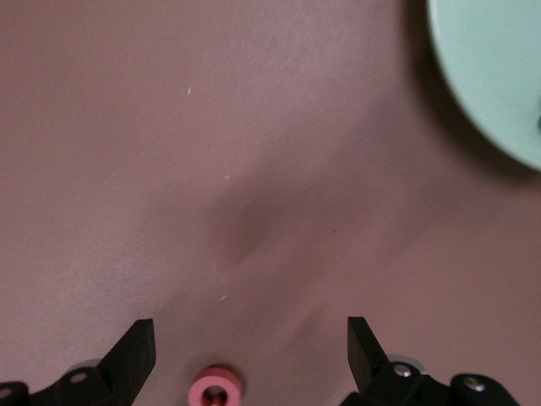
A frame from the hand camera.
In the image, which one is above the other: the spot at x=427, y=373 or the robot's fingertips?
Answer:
The robot's fingertips appear above the spot at x=427, y=373 in the image.
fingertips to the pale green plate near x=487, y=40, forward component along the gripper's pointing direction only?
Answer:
3.1 centimetres or so.
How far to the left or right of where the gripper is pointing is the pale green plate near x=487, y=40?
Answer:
Roughly 13.0 centimetres right for the pale green plate near x=487, y=40.
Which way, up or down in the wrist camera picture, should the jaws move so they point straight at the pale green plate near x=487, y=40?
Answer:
Up in the wrist-cam view.
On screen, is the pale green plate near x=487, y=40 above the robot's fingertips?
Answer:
Yes.
